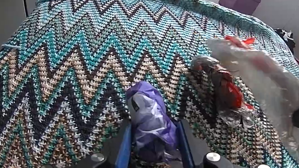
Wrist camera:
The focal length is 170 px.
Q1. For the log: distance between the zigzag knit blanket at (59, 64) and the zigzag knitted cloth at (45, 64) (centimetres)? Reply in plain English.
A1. The zigzag knit blanket at (59, 64) and the zigzag knitted cloth at (45, 64) are 1.7 centimetres apart.

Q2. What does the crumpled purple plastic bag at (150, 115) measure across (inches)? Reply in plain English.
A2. To grasp the crumpled purple plastic bag at (150, 115), the gripper must open about 1.1 inches.

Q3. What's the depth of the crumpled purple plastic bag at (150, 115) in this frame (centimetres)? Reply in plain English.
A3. The camera sees the crumpled purple plastic bag at (150, 115) at a depth of 11.4 centimetres.

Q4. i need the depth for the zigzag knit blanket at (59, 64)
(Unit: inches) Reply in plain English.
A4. The zigzag knit blanket at (59, 64) lies at roughly 6.4 inches from the camera.

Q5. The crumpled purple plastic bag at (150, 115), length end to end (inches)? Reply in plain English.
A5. At full length, the crumpled purple plastic bag at (150, 115) measures close to 2.4 inches.

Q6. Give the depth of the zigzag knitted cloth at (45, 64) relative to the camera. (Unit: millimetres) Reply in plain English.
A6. Looking through the camera, the zigzag knitted cloth at (45, 64) is about 158 millimetres away.

